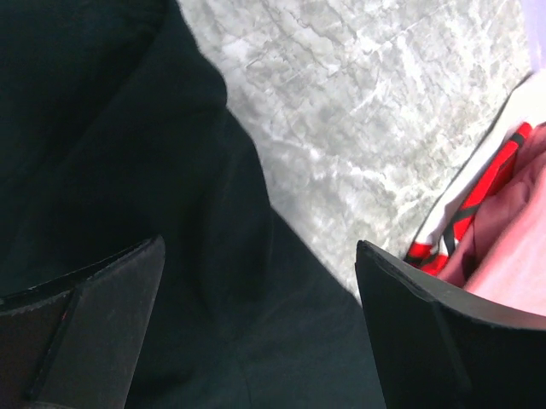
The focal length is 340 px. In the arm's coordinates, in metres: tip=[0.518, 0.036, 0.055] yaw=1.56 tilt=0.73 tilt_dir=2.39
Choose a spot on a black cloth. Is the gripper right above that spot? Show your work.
Black cloth: at (125, 149)
Where the gripper would land: (232, 224)
Error right in the image ≈ -0.045 m
Error up in the image ≈ 0.043 m
Image right, in the arm's axes = (cos(yaw), sin(yaw)) = (cos(1.56), sin(1.56)) = (0.011, 1.000)
Image up, in the arm's axes = (-sin(yaw), cos(yaw)) = (-1.000, 0.011)
Move = error right · image right + error up · image up = -0.045 · (0.011, 1.000) + 0.043 · (-1.000, 0.011) = (-0.043, -0.045) m
New position = tip + move = (0.518, 0.036) + (-0.043, -0.045) = (0.475, -0.009) m
Length of the move = √((-0.043)² + (-0.045)²) = 0.062 m
Lined up (within 0.02 m)? 0.062 ≥ 0.02, so no
